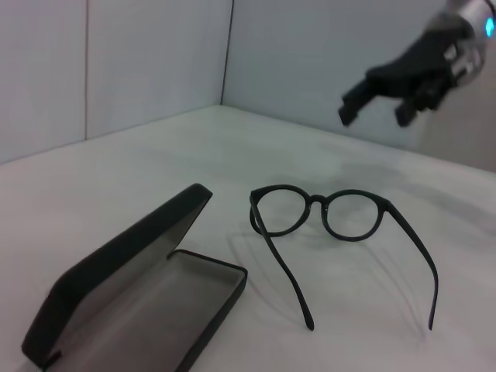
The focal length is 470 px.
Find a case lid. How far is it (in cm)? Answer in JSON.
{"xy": [83, 291], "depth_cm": 23.2}
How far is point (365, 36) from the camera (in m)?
0.84
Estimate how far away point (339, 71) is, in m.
0.87
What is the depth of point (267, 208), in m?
0.54
